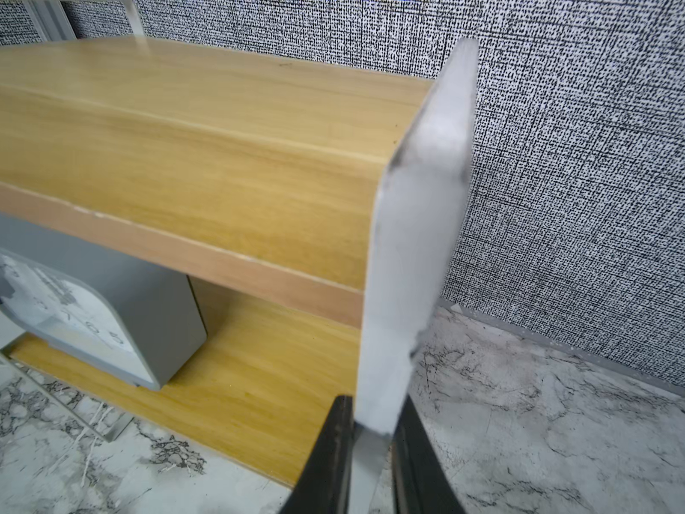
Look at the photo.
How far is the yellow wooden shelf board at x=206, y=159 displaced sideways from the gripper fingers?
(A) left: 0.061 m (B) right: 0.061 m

(A) left: 0.061 m

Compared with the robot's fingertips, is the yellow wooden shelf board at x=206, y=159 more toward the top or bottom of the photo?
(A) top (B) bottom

(A) top

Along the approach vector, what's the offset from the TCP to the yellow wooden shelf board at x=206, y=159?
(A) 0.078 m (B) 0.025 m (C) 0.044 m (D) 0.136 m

(C) 0.044 m

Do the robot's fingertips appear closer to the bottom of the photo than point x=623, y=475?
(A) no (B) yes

(A) no

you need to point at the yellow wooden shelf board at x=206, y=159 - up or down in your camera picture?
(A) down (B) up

(B) up

